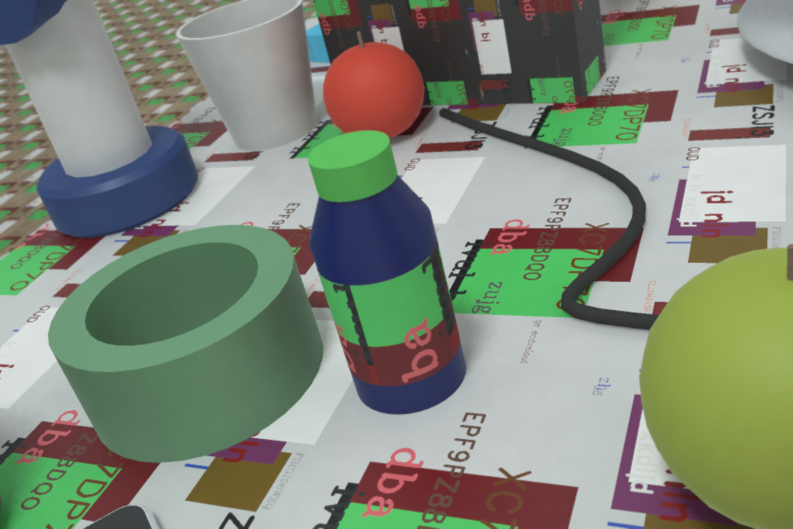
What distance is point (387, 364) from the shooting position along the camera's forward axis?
0.322m

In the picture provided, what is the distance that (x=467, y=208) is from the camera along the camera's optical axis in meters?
0.466

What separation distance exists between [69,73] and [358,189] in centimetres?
29.5

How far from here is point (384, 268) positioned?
299 millimetres

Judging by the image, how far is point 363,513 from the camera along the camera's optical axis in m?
0.296

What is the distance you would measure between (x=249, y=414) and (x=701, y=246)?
21.4cm

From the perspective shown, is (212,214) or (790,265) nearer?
(790,265)

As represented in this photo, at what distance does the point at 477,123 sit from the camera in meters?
0.546

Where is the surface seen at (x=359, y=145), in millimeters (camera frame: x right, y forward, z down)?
(-13, 300, -42)

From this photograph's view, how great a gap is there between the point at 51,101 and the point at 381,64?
203 millimetres

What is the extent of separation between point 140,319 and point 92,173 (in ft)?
0.590

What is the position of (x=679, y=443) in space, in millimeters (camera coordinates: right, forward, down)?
(78, 233, 49)

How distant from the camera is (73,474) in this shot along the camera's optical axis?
349 millimetres

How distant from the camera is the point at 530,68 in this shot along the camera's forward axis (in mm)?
555

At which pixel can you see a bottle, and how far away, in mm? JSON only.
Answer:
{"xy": [383, 277], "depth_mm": 301}

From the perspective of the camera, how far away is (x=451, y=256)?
0.427 meters

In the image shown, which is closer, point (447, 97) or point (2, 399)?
point (2, 399)

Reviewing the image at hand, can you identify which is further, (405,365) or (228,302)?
(228,302)

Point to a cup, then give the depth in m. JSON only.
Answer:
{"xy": [255, 69], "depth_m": 0.568}
